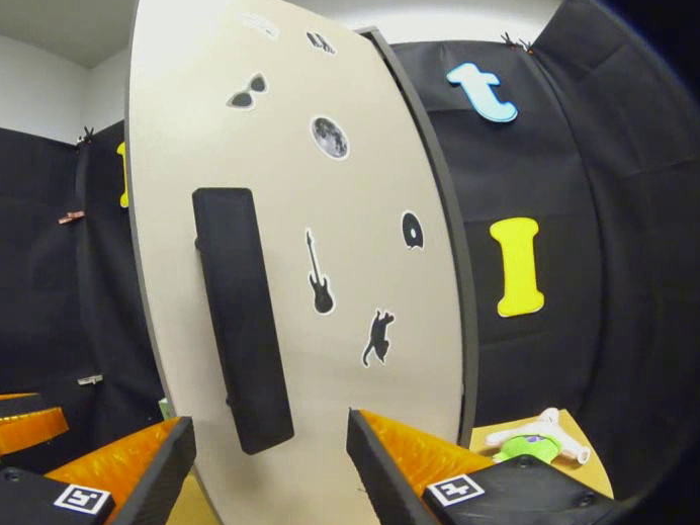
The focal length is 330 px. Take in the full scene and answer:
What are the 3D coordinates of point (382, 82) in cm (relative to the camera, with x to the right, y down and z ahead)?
(5.6, -24.4, 34.0)

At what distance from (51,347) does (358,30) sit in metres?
1.133

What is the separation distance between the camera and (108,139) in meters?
0.838

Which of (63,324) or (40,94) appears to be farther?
(40,94)

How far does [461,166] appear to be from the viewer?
776mm

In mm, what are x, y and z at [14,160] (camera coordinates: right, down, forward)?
(-1056, -418, 582)

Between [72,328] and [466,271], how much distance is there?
1.059 meters

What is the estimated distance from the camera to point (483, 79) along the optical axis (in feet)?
2.483

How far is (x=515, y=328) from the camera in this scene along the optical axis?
2.514 feet

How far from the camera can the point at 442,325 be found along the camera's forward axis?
1.100ft

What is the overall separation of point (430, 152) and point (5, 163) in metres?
1.198

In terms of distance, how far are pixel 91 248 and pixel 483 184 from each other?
1.211 m

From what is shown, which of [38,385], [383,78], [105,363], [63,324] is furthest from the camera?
[105,363]

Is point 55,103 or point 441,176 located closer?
point 441,176

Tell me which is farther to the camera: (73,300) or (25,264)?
(73,300)

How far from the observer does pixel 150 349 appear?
2.649 ft

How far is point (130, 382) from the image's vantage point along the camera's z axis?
0.805 m

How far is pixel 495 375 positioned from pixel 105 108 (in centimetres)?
188.2

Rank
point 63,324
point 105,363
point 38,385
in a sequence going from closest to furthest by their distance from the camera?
point 38,385 < point 63,324 < point 105,363

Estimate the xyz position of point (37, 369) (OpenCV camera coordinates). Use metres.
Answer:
(-0.826, 0.346, 0.533)

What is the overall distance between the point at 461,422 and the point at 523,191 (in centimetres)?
65.8

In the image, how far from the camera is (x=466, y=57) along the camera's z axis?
767mm

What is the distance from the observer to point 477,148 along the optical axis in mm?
769
